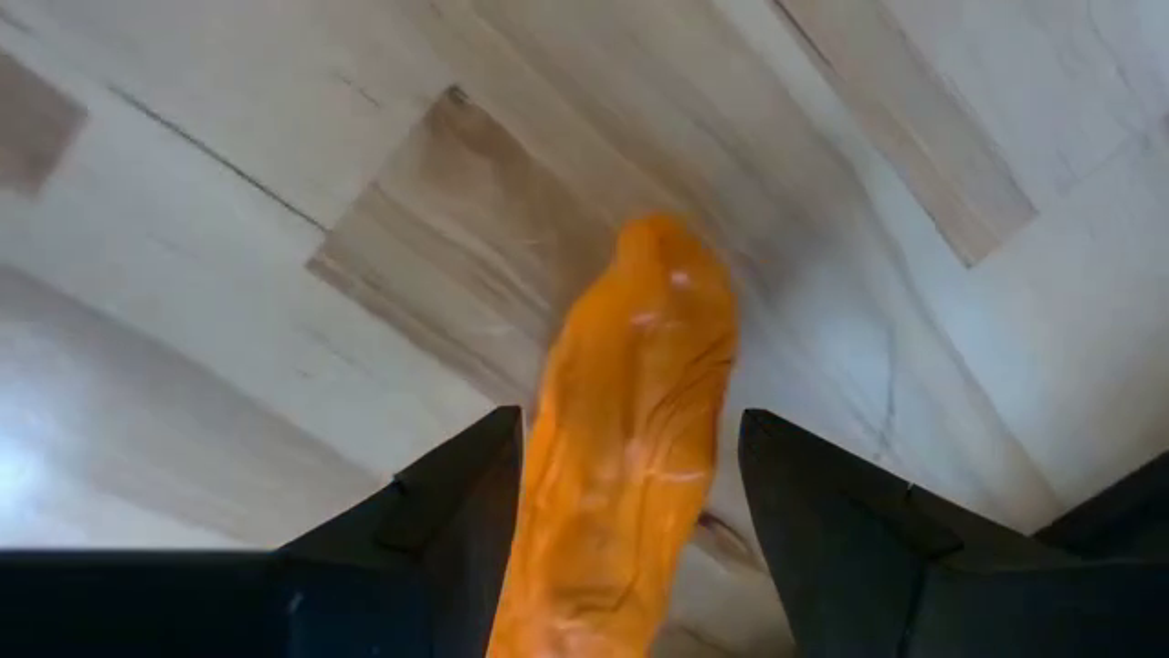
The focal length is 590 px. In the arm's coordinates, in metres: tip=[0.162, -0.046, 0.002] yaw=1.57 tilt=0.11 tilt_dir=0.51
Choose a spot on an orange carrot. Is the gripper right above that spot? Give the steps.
Orange carrot: at (629, 456)
Spot straight below the gripper: (642, 437)
Error right in the image: about -0.002 m
Error up in the image: about -0.003 m
Image right, in the arm's axes = (cos(yaw), sin(yaw)) = (cos(1.57), sin(1.57)) = (0.001, 1.000)
Image up, in the arm's axes = (-sin(yaw), cos(yaw)) = (-1.000, 0.001)
Move = error right * image right + error up * image up = -0.002 * (0.001, 1.000) + (-0.003) * (-1.000, 0.001) = (0.003, -0.002) m
New position = tip + move = (0.162, -0.046) + (0.003, -0.002) = (0.165, -0.048) m
Distance to move = sqrt(0.003^2 + (-0.002)^2) = 0.004 m
Lined up (within 0.02 m)? 0.004 < 0.02, so yes
